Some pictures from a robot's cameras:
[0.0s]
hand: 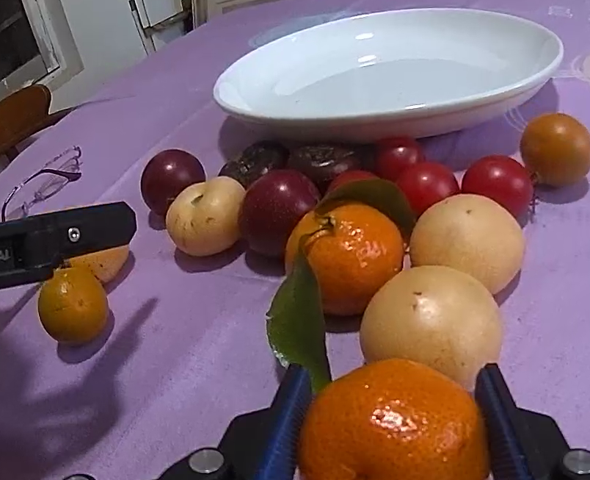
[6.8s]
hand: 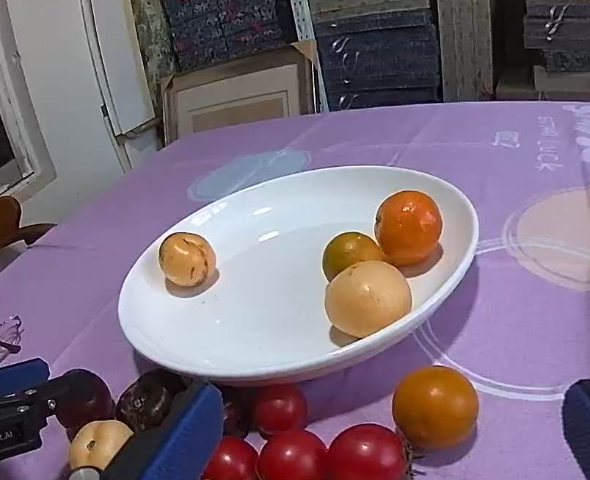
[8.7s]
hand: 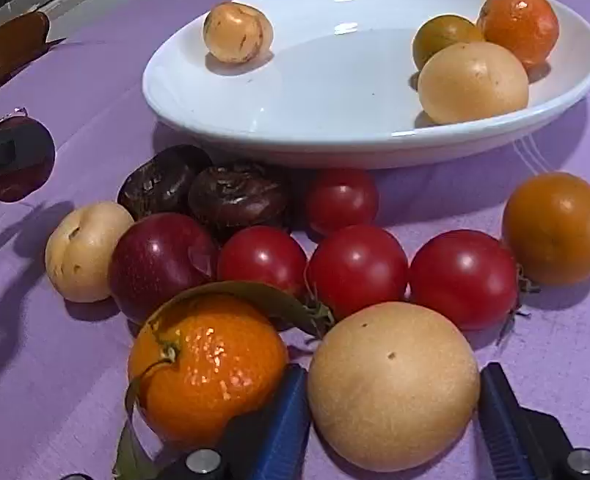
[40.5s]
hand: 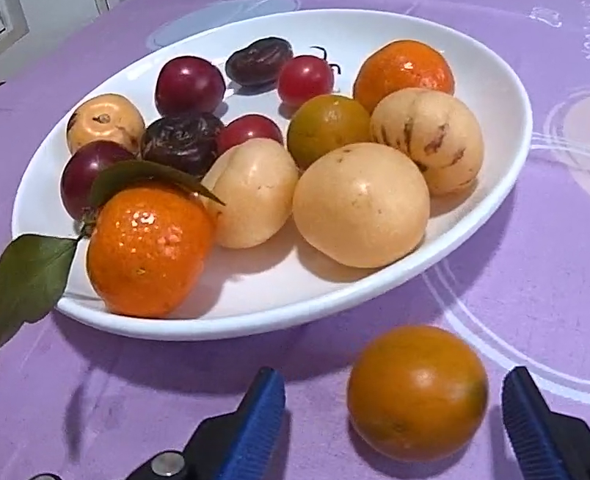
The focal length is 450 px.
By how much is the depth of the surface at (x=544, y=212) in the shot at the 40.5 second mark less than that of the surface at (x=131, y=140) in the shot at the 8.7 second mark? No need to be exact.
89 mm

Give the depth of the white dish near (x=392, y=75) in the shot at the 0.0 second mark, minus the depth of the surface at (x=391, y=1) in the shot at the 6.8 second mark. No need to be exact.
-911 mm

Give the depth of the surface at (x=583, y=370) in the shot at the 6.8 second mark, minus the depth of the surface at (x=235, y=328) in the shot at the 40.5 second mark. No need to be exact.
73 mm

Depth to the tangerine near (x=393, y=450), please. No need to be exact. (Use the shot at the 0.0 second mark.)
approx. 86 mm

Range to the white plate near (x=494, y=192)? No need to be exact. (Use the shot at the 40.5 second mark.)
approx. 135 mm

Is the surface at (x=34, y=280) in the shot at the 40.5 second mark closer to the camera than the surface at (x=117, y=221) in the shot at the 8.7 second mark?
yes

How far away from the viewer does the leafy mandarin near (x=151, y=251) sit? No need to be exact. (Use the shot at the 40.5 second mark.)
approx. 133 mm

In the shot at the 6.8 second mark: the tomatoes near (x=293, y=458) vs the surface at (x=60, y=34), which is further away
the surface at (x=60, y=34)

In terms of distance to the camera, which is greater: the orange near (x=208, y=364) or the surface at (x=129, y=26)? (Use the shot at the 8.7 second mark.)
the surface at (x=129, y=26)

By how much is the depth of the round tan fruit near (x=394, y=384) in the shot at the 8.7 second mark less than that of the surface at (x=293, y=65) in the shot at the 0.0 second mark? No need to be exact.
289 mm

